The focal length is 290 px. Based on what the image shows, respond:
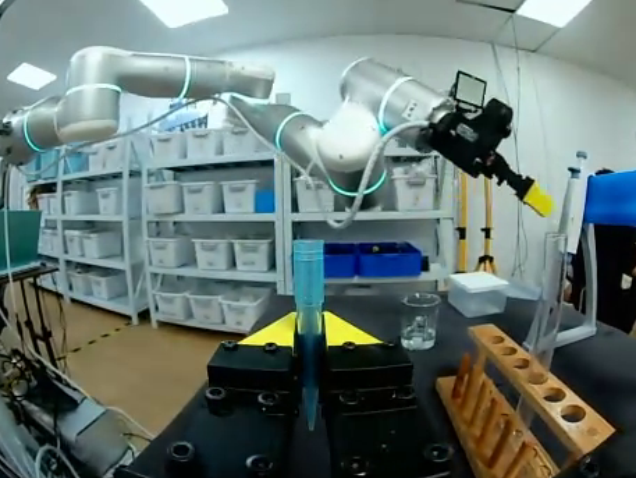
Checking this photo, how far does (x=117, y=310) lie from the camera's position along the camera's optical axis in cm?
222.3

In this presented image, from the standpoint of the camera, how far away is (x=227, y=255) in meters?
2.080

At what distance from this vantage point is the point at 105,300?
229.7 cm

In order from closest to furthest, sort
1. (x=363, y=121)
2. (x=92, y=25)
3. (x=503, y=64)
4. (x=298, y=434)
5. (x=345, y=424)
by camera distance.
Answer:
1. (x=345, y=424)
2. (x=298, y=434)
3. (x=363, y=121)
4. (x=92, y=25)
5. (x=503, y=64)

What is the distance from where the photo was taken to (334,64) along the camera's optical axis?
2.298 meters

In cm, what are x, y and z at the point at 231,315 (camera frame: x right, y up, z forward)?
(-61.6, -56.1, 201.2)

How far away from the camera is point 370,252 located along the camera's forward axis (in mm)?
2082

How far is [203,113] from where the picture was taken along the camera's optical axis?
8.086ft

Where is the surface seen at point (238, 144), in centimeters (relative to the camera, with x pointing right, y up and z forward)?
(-58.0, 68.4, 200.9)

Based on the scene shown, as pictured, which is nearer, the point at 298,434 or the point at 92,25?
the point at 298,434

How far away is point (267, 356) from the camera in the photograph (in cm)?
8.6

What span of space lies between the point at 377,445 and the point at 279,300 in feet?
2.295

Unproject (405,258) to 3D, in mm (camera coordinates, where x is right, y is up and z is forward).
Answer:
(558, -130, 1817)

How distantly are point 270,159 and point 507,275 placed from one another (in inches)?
88.76

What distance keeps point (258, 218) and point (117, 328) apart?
1.613 meters

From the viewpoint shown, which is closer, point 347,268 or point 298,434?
point 298,434

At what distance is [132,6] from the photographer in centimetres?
143.7

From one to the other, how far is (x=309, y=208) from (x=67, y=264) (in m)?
2.907

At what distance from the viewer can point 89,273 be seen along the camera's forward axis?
7.681 feet

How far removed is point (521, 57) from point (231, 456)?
347.4 cm

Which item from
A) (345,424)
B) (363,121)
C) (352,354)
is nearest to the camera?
(345,424)

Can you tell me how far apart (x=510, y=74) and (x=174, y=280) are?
376.5 cm

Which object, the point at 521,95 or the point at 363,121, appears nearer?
the point at 363,121
